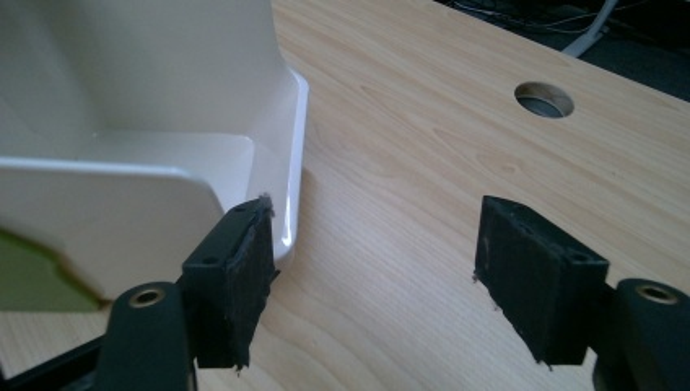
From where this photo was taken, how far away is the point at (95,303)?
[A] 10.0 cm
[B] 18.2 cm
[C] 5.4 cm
[B] 18.2 cm
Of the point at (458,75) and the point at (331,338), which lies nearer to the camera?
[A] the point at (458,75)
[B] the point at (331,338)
[B] the point at (331,338)
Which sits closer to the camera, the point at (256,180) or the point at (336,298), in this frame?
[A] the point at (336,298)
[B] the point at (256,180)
[A] the point at (336,298)
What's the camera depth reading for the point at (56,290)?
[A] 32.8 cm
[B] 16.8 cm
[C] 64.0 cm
[B] 16.8 cm
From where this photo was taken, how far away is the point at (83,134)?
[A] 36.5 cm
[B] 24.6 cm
[B] 24.6 cm
